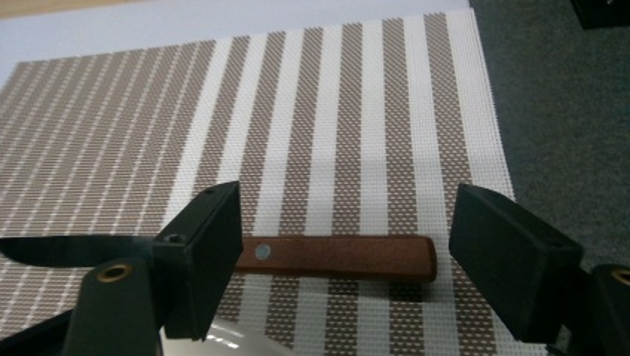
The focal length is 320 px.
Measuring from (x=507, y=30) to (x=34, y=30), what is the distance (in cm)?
130.5

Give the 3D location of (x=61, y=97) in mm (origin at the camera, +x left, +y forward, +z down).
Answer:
(161, 204, -52)

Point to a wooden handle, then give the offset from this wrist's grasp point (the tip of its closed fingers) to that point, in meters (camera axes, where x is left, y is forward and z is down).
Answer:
(342,257), offset (-0.001, 0.004, 0.022)

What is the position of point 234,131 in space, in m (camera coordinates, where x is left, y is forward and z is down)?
(0.042, 0.167, -0.024)

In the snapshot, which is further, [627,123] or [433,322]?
[627,123]

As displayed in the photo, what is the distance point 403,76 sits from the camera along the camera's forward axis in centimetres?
16.4

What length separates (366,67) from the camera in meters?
0.17

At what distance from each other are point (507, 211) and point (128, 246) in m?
0.13

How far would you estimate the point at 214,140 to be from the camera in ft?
0.55

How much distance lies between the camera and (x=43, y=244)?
0.14 metres

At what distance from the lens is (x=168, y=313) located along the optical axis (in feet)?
0.22

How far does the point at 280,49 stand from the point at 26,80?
179 millimetres

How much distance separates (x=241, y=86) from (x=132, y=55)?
8.9 centimetres

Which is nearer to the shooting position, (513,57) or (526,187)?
(526,187)

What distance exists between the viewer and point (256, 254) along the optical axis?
0.12 metres

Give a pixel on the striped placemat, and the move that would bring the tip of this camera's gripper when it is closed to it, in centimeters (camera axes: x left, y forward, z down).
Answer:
(335, 111), offset (-0.1, 4.9, -3.9)

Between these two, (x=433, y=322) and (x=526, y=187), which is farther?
(x=526, y=187)

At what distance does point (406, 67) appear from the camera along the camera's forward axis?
166 millimetres

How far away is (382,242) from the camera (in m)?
0.12
